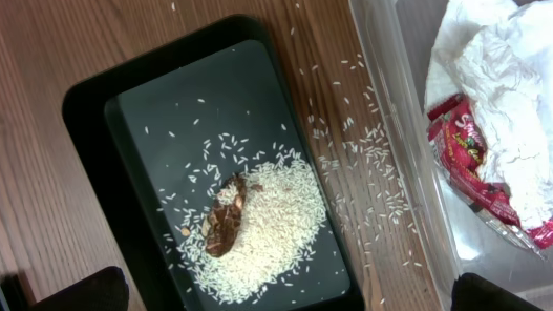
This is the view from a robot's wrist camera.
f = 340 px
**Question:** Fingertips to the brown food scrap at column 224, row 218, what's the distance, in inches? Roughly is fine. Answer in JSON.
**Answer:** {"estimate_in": 8}

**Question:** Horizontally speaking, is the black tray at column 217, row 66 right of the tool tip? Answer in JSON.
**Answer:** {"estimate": false}

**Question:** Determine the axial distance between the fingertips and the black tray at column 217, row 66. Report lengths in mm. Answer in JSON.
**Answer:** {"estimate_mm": 233}

